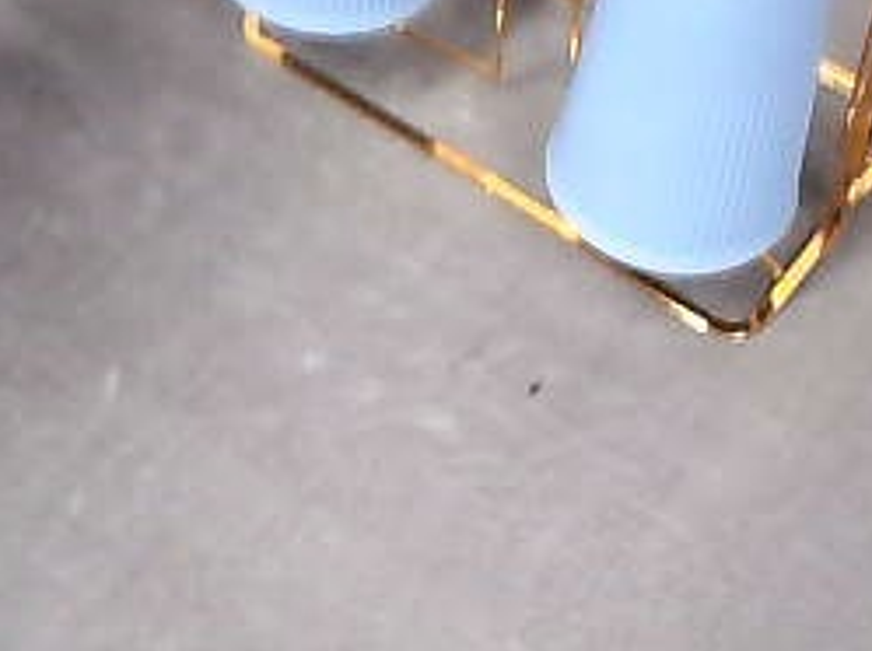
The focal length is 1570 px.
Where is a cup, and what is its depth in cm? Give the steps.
Location: (674, 148)
Opposite edges: (589, 33), (817, 73)
Apparent span = √((817 − 589)² + (73 − 33)²) = 231 px
Real span ≈ 6.5 cm
Depth = focal length × real span / apparent span = 1570 × 6.5 / 231 = 44.2 cm
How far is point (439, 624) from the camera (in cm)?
47.7
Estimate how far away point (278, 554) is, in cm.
48.5
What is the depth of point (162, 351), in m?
0.516
